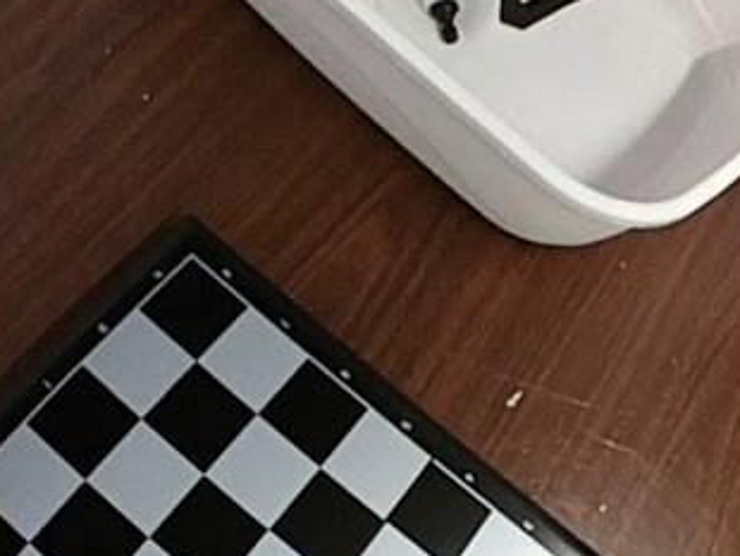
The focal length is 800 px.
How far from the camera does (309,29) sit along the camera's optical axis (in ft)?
1.194

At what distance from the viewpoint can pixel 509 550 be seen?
0.303 m

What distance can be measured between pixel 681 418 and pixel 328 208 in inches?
7.79

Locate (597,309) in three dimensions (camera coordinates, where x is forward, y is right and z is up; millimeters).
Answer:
(381, 111, -14)

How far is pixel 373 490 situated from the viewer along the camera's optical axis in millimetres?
301

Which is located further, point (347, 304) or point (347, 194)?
point (347, 194)

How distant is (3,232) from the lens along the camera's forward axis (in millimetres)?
324

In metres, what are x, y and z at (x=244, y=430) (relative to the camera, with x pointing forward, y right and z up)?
(0.298, -0.048, -0.057)

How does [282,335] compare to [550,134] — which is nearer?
[282,335]

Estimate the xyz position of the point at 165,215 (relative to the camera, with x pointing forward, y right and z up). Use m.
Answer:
(0.346, -0.090, 0.028)

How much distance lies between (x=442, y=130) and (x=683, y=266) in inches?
6.48

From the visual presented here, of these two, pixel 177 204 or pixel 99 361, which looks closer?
pixel 99 361

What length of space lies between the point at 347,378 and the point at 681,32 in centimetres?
33.6

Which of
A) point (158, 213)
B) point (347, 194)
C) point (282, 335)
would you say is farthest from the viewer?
point (347, 194)

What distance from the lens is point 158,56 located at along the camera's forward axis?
0.381m

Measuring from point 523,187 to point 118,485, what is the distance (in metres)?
0.197

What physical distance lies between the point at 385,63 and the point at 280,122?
2.84 inches

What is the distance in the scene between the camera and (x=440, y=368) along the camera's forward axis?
34.7 centimetres

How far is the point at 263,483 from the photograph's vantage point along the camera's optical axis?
0.957 feet

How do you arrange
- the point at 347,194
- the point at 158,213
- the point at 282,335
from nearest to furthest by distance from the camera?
1. the point at 282,335
2. the point at 158,213
3. the point at 347,194

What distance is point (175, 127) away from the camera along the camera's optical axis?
36.6 cm

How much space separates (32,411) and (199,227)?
10.2cm

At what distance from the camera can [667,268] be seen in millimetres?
404
